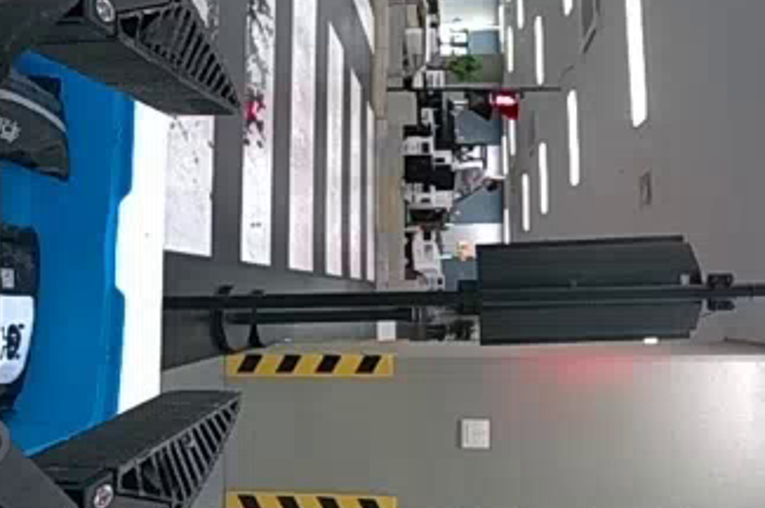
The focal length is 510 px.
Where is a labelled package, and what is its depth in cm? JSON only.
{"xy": [17, 311], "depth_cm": 36.4}
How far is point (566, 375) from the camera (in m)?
2.35
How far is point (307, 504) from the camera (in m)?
2.34
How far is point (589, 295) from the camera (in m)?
1.65
